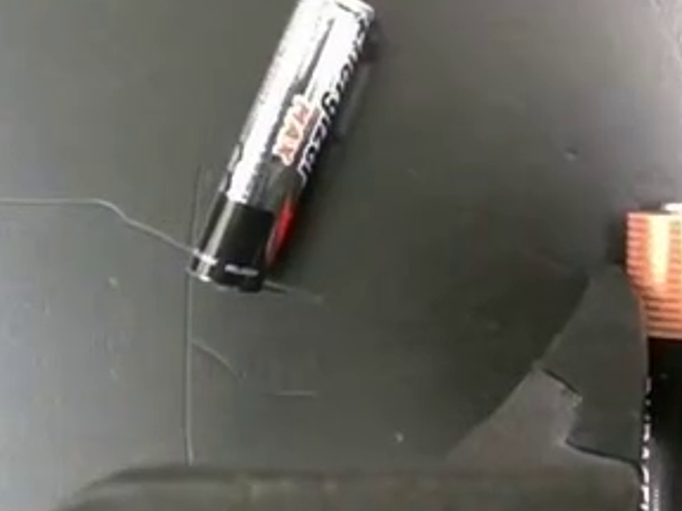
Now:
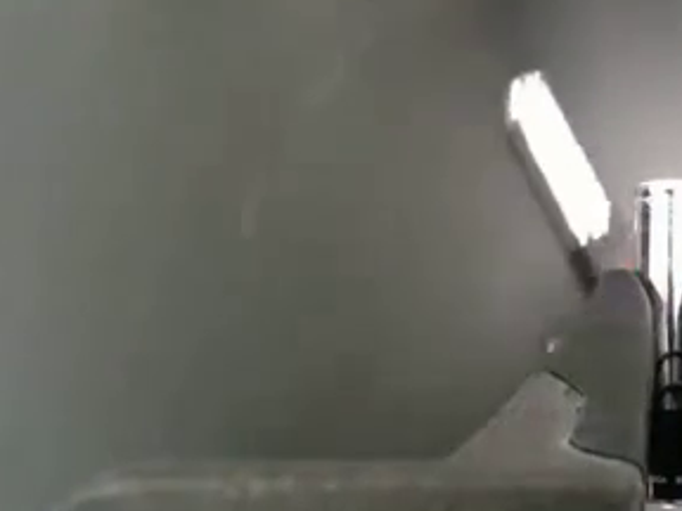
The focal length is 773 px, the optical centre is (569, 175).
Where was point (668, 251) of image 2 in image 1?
moved
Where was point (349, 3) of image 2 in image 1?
out of view
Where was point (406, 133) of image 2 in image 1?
out of view
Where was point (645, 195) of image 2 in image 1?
moved
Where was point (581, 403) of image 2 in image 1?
on the gripper
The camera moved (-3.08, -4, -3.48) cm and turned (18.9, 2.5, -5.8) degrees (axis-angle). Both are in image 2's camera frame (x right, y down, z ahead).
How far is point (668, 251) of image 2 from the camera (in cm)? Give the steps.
In image 1: it moved, so can't triangulate
Depth ~ 10.2 cm
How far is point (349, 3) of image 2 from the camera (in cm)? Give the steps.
In image 1: out of view, so can't triangulate
Depth ~ 16.3 cm
